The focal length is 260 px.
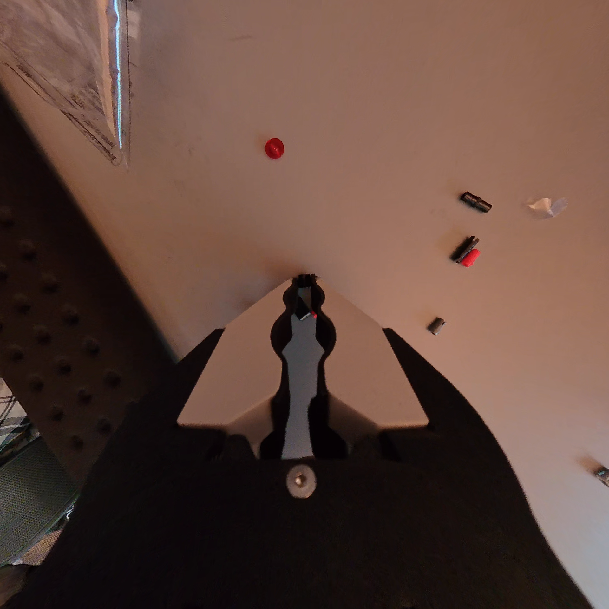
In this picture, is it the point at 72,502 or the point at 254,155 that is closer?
the point at 254,155

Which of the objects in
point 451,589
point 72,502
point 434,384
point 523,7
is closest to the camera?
point 451,589

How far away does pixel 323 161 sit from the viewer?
0.492 ft

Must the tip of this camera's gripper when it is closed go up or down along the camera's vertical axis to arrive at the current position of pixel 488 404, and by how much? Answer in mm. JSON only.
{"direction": "down", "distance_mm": 76}

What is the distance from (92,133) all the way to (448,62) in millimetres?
198

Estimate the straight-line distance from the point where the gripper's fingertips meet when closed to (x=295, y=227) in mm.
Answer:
33

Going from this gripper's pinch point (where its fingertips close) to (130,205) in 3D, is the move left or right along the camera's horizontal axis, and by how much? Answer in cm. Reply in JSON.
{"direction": "left", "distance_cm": 11.1}

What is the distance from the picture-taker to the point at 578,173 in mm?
139

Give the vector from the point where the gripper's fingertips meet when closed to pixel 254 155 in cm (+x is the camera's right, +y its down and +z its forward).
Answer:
(-3.0, -7.4, 0.0)

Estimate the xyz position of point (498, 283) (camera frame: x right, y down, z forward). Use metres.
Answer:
(0.113, -0.012, 0.149)

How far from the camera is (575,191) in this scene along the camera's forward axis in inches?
5.52

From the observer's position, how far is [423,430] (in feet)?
0.21

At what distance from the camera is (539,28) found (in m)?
0.13

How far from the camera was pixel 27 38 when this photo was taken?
0.10m

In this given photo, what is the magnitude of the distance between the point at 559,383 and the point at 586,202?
10.3 centimetres

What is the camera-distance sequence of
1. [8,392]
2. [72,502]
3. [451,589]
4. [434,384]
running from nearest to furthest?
[451,589]
[434,384]
[8,392]
[72,502]

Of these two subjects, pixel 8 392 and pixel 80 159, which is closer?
pixel 80 159

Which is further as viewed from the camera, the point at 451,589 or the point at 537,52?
the point at 537,52

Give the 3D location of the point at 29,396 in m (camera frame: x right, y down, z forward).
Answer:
(-0.171, 0.057, 0.159)

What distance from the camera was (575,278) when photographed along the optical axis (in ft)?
0.47

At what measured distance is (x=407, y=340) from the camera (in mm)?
156

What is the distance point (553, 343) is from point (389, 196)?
0.13 m

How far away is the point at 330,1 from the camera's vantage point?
0.14 m

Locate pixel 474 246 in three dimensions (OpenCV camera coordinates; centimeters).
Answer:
(9.9, -3.3, 14.8)

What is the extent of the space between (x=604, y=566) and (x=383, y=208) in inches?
10.23

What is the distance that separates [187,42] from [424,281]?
0.646 feet

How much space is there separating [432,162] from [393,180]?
23 mm
